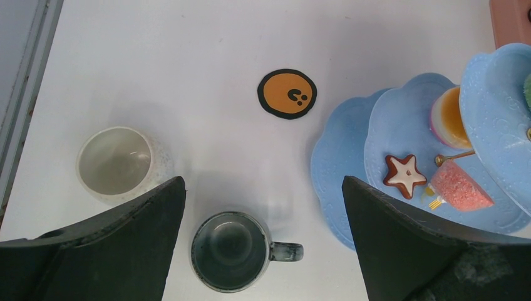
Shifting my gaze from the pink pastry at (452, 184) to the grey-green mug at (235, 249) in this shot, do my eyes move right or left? Left
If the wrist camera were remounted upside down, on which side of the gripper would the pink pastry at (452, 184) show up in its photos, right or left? Left
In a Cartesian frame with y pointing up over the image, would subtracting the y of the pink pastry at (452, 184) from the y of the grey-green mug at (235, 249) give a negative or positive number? Negative
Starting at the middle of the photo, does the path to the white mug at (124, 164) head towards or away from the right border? Away from
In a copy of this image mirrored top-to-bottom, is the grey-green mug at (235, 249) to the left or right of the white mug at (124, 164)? Right
